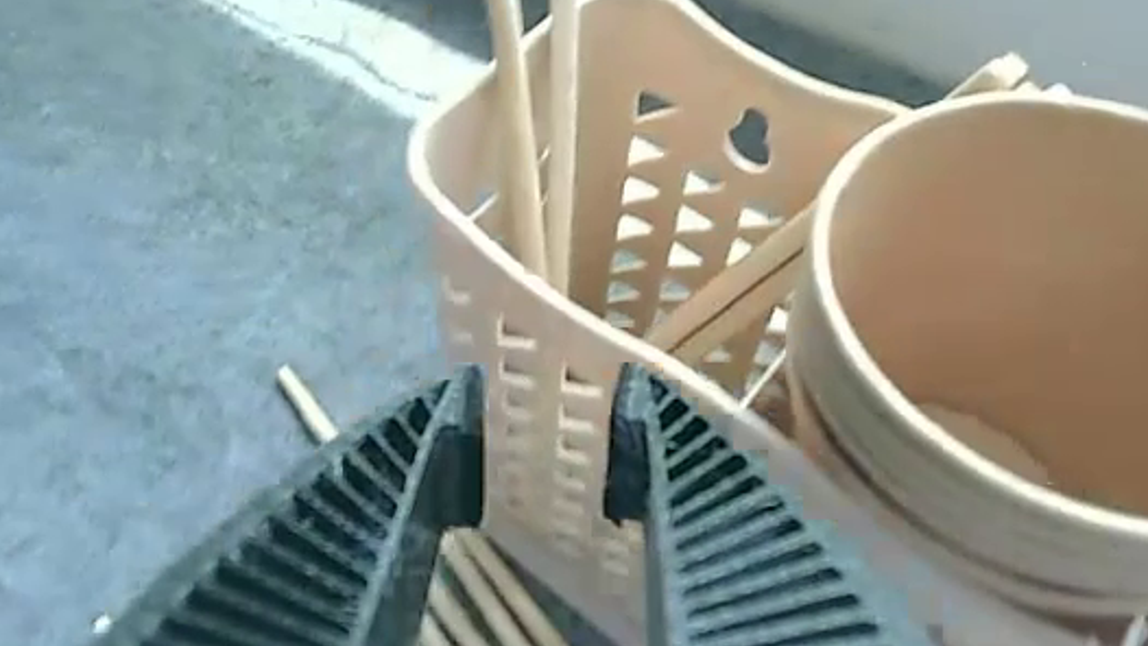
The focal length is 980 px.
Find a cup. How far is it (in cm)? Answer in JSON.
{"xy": [1048, 295], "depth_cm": 17.7}
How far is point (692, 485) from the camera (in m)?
0.104
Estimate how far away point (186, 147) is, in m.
0.381
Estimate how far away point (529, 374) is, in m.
0.193
